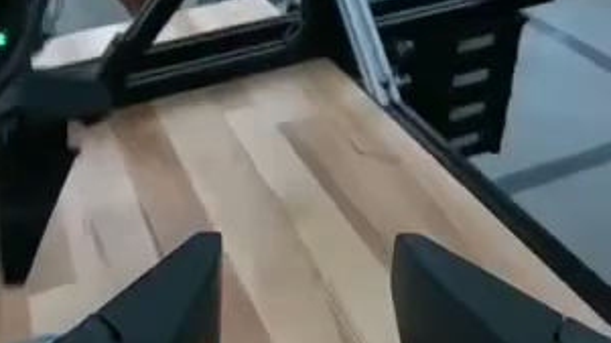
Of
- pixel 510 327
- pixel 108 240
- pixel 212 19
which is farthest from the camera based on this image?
pixel 212 19

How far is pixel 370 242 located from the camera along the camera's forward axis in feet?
1.476

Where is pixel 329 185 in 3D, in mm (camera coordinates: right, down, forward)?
(17, 10, 499)

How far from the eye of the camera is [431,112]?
2.440 ft

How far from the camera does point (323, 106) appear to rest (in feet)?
1.930

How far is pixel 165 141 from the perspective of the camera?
0.549 meters

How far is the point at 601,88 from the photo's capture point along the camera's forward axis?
89.52 inches

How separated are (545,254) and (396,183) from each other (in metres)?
0.115

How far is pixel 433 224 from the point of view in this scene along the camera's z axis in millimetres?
464

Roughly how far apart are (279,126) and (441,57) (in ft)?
0.785

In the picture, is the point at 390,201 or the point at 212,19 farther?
the point at 212,19

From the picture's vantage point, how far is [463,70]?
733 mm

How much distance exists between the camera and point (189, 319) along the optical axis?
0.240 ft

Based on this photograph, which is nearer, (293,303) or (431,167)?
(293,303)

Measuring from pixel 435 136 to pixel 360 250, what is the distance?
14.9 centimetres

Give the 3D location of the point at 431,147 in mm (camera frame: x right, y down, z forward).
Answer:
(100, -20, 535)

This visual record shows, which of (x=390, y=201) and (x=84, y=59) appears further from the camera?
(x=84, y=59)

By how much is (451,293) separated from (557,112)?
7.302ft

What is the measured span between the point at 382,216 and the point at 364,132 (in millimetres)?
103

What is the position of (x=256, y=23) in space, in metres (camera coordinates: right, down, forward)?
(-0.051, -0.153, 0.674)

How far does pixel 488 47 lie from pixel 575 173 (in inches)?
51.53

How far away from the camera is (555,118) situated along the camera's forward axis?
7.006 ft

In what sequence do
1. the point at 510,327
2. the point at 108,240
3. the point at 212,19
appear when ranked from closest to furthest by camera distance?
1. the point at 510,327
2. the point at 108,240
3. the point at 212,19
